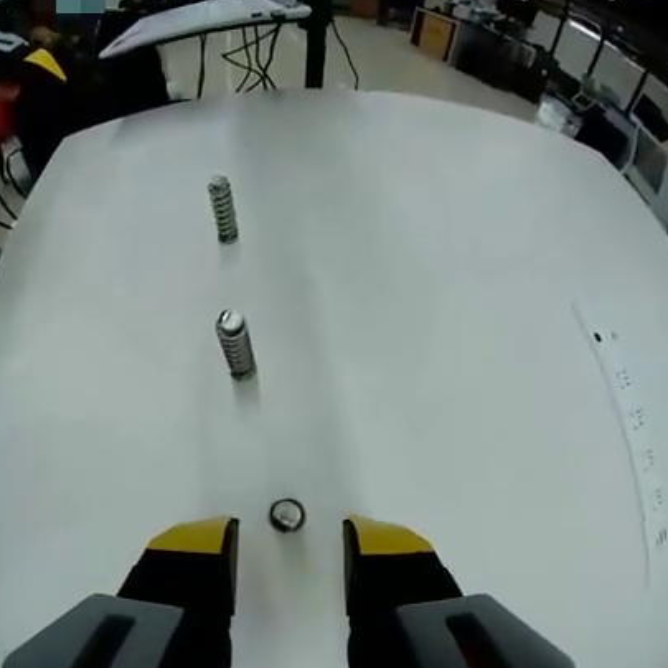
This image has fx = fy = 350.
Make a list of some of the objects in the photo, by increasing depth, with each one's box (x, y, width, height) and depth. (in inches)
1. metal spring: [216, 310, 40, 69], 6.5 in
2. metal spring: [208, 175, 30, 69], 8.5 in

